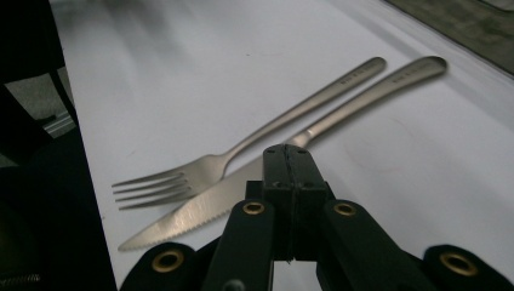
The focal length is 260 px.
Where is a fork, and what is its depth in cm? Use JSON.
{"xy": [181, 182], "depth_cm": 16.4}
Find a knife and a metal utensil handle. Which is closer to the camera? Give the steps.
Knife: at (211, 204), depth ≈ 15.4 cm
Metal utensil handle: at (373, 66), depth ≈ 18.2 cm
Comparison: 15.4 < 18.2
Closer: knife
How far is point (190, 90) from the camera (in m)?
0.205
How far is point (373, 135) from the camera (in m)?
0.159
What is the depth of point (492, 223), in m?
0.125
